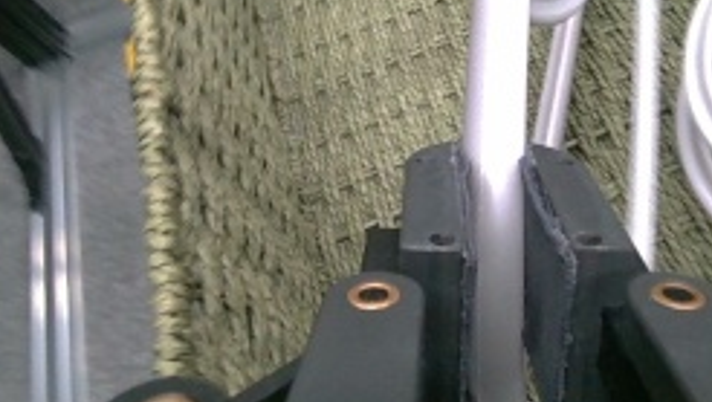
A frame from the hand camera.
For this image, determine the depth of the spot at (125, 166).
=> 1.142 m.
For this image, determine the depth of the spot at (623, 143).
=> 0.237 m.
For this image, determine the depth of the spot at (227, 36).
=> 0.253 m.
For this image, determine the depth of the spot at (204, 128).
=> 0.184 m.
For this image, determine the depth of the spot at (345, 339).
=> 0.066 m.
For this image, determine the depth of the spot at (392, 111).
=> 0.277 m.
